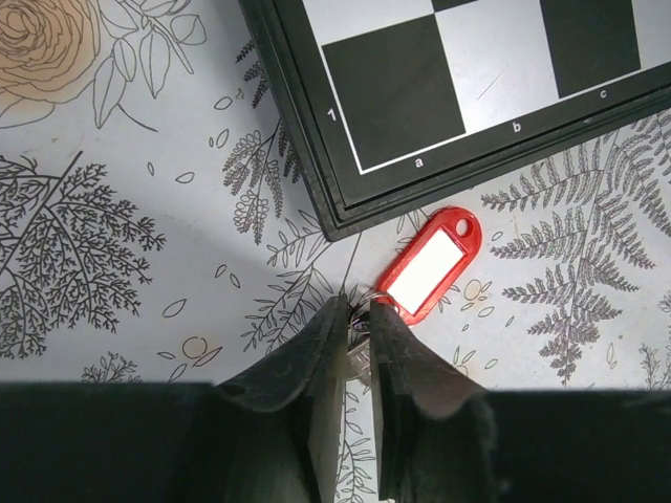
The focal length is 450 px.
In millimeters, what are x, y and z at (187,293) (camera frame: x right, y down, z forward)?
(-46, 13, 142)

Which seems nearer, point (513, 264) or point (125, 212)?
point (125, 212)

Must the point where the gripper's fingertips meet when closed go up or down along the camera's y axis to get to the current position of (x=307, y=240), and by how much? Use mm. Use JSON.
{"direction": "up", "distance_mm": 24}

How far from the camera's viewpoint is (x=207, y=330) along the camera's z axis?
14.5 cm

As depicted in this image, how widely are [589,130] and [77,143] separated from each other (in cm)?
15.7

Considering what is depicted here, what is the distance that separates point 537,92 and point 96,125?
0.131 metres

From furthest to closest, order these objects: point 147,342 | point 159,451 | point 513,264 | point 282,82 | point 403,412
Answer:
1. point 513,264
2. point 147,342
3. point 282,82
4. point 403,412
5. point 159,451

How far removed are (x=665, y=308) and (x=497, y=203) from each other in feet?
0.338

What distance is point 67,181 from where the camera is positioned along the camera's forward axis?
0.427ft

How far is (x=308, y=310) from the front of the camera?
15.2 cm

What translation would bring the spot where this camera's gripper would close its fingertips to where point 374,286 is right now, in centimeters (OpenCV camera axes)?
(0.6, -0.8, 0.8)

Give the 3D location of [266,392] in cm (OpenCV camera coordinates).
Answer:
(-1.1, 2.3, 7.5)

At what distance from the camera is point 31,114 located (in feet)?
0.413

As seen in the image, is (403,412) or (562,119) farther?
(562,119)

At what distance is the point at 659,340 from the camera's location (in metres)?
0.195

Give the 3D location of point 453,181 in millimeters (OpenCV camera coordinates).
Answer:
(36, -21, 136)

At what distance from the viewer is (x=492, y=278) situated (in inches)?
6.61

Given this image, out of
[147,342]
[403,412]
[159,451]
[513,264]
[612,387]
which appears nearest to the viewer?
[159,451]

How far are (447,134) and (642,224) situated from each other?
111 millimetres

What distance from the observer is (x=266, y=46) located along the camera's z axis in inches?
4.61

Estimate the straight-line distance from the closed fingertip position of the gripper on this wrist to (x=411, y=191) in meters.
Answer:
0.044

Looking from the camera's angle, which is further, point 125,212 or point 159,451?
point 125,212

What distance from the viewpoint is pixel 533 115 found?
0.458ft

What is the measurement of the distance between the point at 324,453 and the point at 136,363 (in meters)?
0.071

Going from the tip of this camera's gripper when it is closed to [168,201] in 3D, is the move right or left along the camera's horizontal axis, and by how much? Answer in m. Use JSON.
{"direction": "left", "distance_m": 0.057}

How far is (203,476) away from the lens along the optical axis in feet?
0.122

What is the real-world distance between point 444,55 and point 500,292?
89mm
